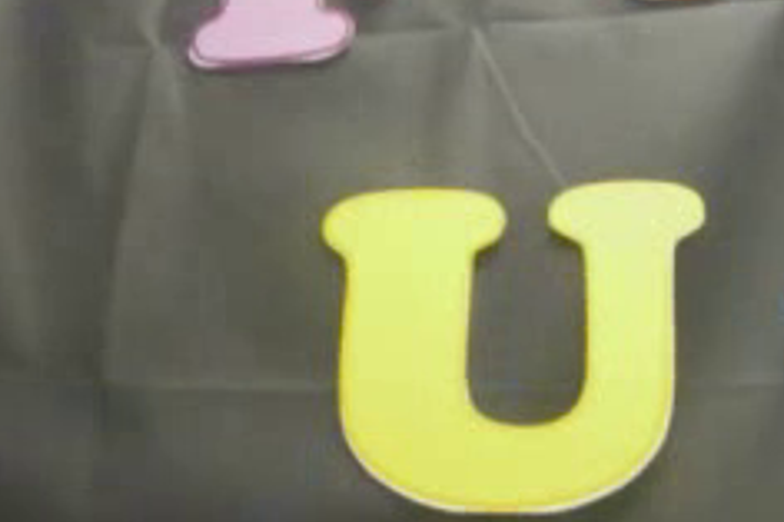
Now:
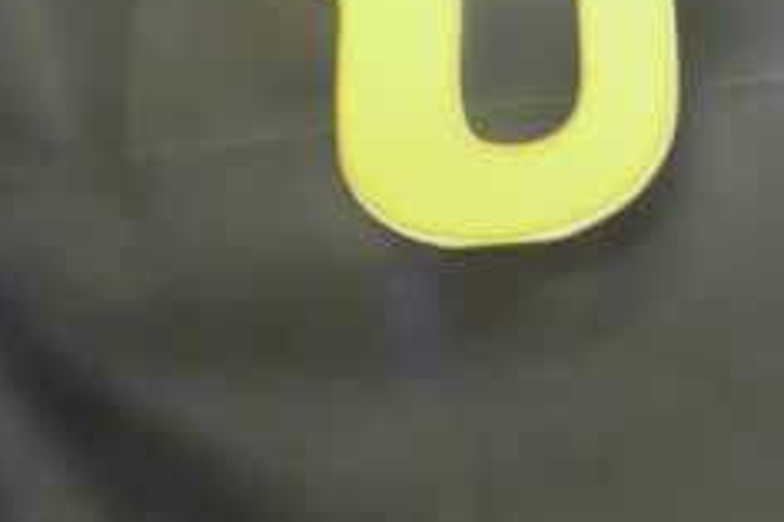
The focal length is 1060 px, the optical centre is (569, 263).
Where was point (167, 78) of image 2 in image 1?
[155, 301]
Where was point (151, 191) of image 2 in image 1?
[129, 412]
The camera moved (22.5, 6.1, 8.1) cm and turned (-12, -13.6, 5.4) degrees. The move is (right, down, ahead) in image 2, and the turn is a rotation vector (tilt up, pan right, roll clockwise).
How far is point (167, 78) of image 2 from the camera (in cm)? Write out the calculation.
Match in image 1: (155, 301)
Lens distortion: too large to triangulate
Estimated depth ≈ 98.2 cm
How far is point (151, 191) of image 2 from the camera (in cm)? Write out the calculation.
Match in image 1: (129, 412)
Lens distortion: too large to triangulate
Estimated depth ≈ 97.2 cm
